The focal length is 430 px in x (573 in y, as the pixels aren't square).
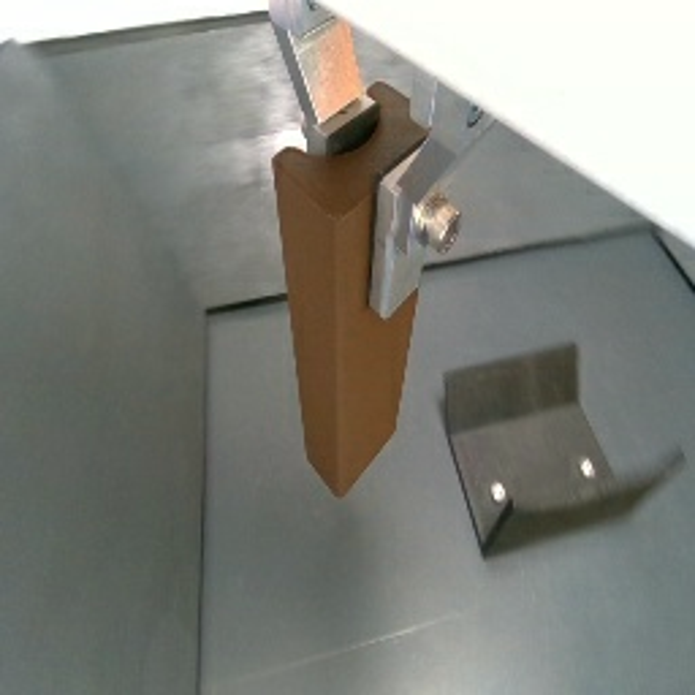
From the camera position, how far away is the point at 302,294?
152mm

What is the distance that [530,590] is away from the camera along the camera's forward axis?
30.4 centimetres

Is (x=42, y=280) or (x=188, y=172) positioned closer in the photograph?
(x=42, y=280)

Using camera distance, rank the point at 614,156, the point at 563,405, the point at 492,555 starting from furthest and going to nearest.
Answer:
1. the point at 563,405
2. the point at 492,555
3. the point at 614,156

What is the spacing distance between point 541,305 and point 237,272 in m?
0.31

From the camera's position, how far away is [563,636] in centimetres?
29.0

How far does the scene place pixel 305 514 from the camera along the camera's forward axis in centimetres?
33.3

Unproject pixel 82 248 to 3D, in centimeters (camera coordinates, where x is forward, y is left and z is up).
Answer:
(33.7, 20.5, 6.1)

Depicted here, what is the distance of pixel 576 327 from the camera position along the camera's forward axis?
0.41 m

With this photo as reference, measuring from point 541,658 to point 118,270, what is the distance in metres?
0.39

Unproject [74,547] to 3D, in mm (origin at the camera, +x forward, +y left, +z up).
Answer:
(250, 157, -88)

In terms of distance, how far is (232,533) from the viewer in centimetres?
32.7

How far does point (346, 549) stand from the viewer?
0.32 metres

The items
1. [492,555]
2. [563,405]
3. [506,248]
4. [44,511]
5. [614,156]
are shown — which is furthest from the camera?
[506,248]

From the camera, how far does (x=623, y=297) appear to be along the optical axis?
17.02 inches

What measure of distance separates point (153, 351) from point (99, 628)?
6.39 inches

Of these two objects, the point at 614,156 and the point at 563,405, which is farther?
the point at 563,405

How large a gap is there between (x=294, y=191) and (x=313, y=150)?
0.01 m

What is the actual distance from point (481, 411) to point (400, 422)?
0.224 ft

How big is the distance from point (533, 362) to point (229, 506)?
26.5 cm

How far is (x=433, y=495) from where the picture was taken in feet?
1.11

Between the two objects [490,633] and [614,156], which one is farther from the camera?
[490,633]

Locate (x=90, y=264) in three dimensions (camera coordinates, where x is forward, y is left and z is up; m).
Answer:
(0.336, 0.198, 0.051)
